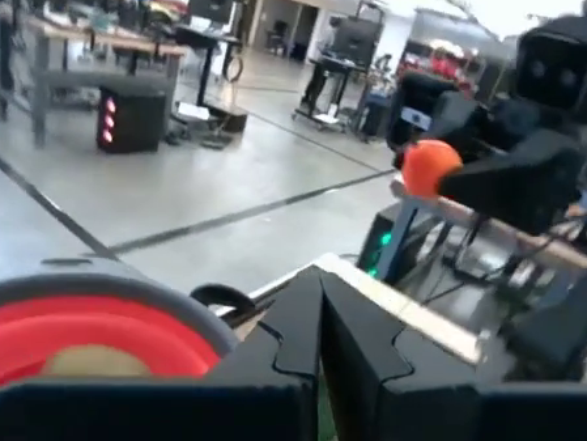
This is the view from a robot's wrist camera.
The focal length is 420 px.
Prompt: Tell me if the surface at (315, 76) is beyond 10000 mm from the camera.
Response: no

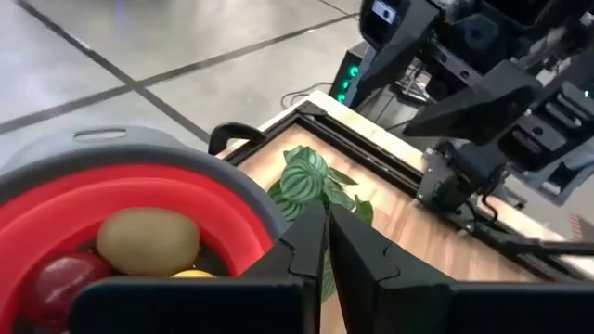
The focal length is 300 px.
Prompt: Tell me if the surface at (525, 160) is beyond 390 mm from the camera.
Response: no

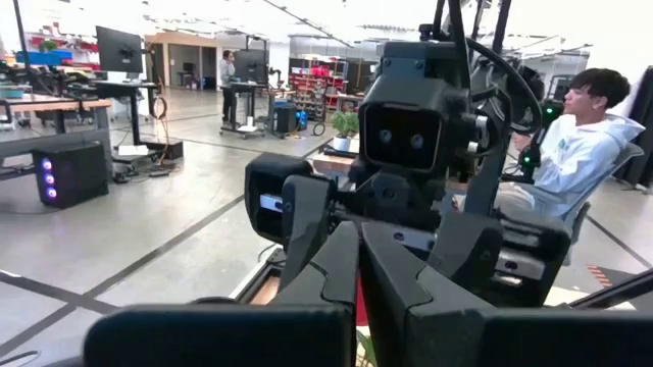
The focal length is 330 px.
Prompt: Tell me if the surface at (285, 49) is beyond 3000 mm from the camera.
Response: yes

